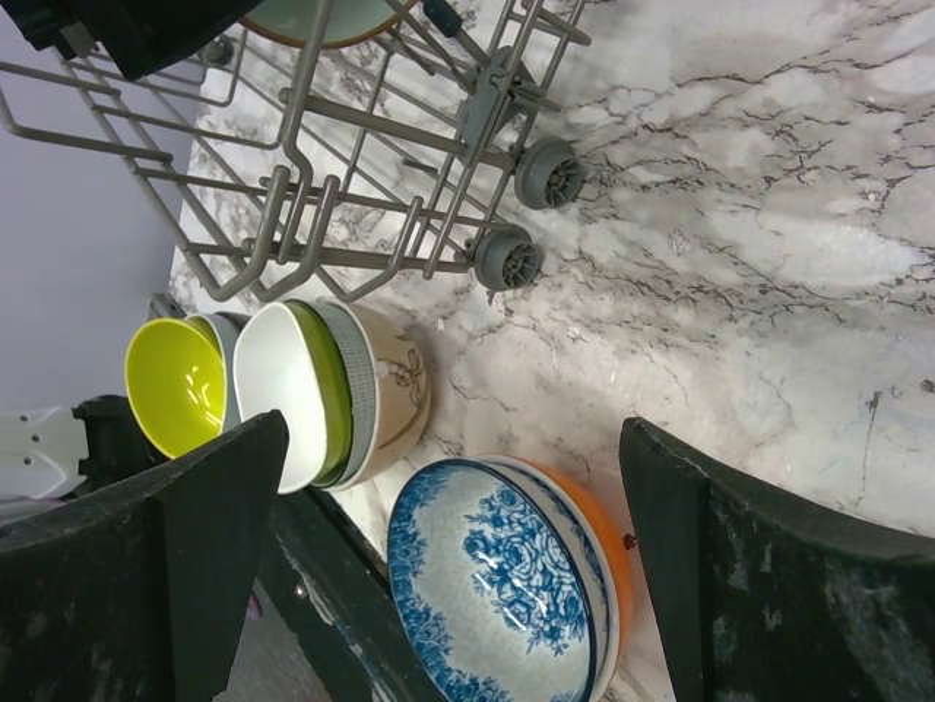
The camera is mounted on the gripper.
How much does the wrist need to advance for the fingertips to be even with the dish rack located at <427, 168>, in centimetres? That'd be 25.0 centimetres.
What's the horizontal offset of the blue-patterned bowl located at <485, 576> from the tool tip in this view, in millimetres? Should be 13 millimetres to the right.
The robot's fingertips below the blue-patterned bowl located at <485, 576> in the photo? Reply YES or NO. NO.
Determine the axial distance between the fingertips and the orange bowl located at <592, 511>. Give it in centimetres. Still 2.5 centimetres.
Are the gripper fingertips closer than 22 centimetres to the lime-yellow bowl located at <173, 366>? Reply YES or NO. NO.
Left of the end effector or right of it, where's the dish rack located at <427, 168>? left
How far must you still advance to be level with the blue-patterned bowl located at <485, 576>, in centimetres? Approx. 2.2 centimetres.
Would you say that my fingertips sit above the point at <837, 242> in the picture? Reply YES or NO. NO.
